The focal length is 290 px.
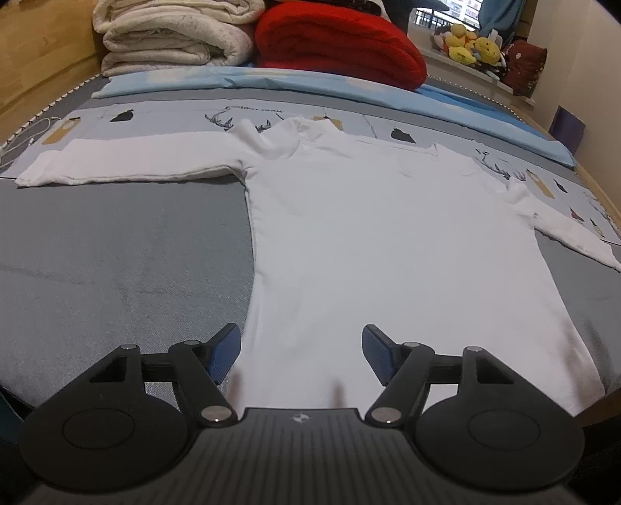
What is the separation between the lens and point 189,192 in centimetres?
34.7

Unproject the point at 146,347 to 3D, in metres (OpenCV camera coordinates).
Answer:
(-0.135, 0.074, 0.215)

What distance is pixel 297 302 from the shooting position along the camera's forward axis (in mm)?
265

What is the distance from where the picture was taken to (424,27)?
58.57 inches

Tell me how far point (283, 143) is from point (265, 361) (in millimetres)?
359

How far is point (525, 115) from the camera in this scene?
43.65 inches

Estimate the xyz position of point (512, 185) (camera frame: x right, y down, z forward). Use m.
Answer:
(0.441, -0.161, 0.478)

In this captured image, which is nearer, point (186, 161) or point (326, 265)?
point (326, 265)

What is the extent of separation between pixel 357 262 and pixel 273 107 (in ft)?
1.45

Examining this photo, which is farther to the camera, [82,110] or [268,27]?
[268,27]

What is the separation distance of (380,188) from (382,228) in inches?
3.54

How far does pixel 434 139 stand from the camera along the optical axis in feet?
1.93

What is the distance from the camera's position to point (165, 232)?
0.30 metres

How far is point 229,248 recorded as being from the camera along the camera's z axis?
0.30 metres

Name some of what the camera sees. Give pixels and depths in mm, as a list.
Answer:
- white long-sleeved shirt (369,241): 328 mm
- folded red blanket (337,42): 689 mm
- grey bed (116,253): 272 mm
- patterned sheet (155,116): 493 mm

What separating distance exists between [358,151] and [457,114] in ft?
1.79

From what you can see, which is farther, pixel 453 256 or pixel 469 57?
pixel 469 57

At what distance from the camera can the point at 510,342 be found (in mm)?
256
